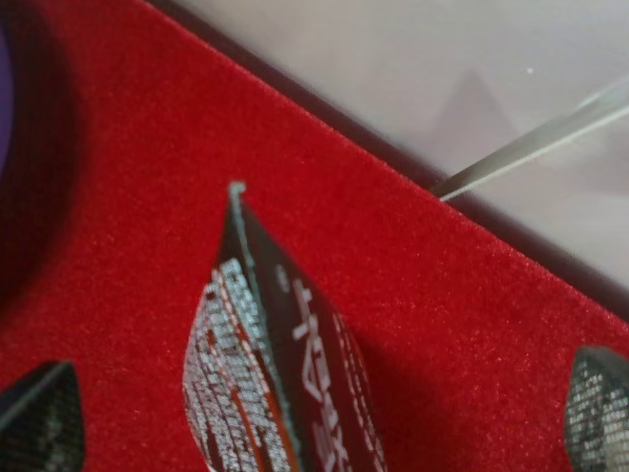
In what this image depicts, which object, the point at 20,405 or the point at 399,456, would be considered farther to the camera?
the point at 399,456

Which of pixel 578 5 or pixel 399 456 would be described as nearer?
pixel 578 5

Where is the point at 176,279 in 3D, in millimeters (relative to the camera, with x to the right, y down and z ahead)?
(-43, 14, 199)

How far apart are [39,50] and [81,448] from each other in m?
0.14

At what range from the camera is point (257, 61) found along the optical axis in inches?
8.36

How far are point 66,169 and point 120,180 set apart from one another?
1.7cm

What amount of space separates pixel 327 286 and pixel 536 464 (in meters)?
0.09

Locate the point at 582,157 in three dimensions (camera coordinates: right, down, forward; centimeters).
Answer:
(6.5, -1.9, 15.6)

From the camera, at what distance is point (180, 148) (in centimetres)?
20.3

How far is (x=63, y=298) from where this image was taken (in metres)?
0.20

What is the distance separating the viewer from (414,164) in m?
0.22

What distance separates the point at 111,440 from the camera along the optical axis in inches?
7.59

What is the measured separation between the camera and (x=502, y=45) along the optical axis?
5.26 inches

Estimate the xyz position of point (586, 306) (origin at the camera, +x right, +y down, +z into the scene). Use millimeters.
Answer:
(90, 23, 213)

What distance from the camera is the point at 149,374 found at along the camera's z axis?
0.642 feet

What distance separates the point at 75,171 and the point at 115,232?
0.02 metres

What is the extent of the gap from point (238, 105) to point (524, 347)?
12.2cm

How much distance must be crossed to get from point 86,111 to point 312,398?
0.485 feet

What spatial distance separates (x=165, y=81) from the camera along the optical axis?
0.671 feet

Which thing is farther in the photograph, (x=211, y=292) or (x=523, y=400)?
(x=523, y=400)

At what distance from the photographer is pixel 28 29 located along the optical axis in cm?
20.1
